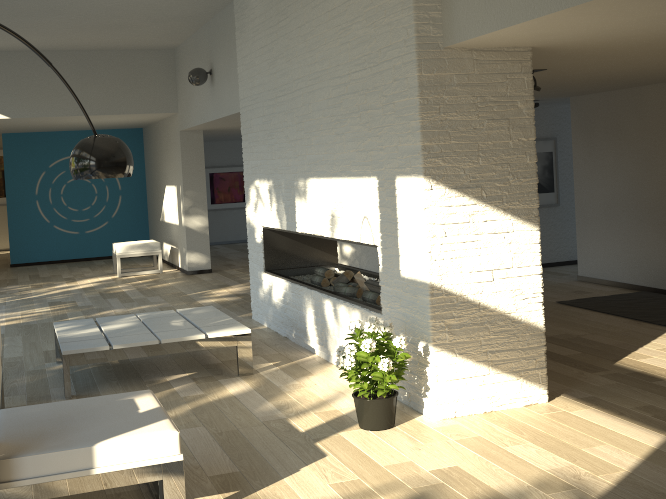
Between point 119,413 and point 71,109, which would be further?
point 71,109

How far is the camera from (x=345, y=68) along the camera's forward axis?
5.49 meters

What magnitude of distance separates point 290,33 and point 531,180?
2.47m

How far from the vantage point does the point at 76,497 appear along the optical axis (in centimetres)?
388

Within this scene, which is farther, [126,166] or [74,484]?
[126,166]

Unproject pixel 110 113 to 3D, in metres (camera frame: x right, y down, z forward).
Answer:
(-2.92, -1.78, 11.50)

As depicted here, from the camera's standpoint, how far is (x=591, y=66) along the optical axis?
240 inches

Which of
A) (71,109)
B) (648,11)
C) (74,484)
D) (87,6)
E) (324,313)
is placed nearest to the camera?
(74,484)

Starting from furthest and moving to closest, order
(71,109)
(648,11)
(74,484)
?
(71,109) > (648,11) > (74,484)

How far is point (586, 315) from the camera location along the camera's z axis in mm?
7504

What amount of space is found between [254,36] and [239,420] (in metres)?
3.69

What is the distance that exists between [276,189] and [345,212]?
155 centimetres

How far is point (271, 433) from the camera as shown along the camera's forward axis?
183 inches

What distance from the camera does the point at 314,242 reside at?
25.7 ft

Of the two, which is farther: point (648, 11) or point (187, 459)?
point (187, 459)

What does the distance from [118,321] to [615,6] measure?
434cm

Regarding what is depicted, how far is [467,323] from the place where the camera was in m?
4.77

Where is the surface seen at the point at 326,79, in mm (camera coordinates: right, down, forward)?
(-43, -1129, 5833)

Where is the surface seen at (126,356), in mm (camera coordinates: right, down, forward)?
(-1322, 683, 5700)

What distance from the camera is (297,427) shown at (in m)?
4.74

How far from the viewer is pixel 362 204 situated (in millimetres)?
5420

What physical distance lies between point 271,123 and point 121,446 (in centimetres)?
411

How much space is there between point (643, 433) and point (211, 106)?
6.70m
